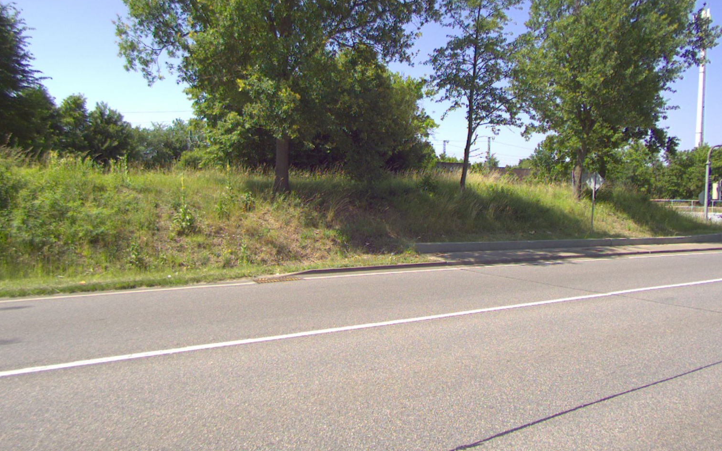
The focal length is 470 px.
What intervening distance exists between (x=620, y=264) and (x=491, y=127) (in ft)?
28.8

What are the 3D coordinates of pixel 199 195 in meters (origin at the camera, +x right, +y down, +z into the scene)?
(-5.11, -0.91, 14.61)

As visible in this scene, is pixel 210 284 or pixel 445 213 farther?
pixel 445 213

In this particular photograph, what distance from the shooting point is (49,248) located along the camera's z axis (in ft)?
34.8

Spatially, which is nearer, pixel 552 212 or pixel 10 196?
pixel 10 196

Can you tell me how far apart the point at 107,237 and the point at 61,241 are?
1.00 m

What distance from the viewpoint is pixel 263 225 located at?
14.1 metres

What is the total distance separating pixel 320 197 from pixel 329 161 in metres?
11.4

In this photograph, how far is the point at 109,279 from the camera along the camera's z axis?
8520 mm

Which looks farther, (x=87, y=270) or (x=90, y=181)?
(x=90, y=181)

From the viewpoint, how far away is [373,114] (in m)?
15.0

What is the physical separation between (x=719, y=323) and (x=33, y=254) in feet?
42.0

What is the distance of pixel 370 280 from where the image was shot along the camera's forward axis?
9867mm

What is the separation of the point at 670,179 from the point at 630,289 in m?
60.0

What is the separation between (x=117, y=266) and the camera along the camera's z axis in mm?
10897

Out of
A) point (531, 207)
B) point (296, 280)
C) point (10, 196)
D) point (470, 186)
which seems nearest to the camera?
point (296, 280)

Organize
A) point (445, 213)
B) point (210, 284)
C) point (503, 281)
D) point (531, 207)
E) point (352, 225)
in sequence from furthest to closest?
point (531, 207) → point (445, 213) → point (352, 225) → point (503, 281) → point (210, 284)

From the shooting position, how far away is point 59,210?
11.4m

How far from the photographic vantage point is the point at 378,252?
43.7 ft

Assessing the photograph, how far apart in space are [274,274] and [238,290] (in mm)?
1734

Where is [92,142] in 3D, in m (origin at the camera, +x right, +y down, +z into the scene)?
(-27.50, -8.18, 46.50)

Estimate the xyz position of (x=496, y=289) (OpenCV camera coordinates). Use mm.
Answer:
(2590, 1167, 9254)

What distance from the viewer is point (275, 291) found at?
8268 millimetres
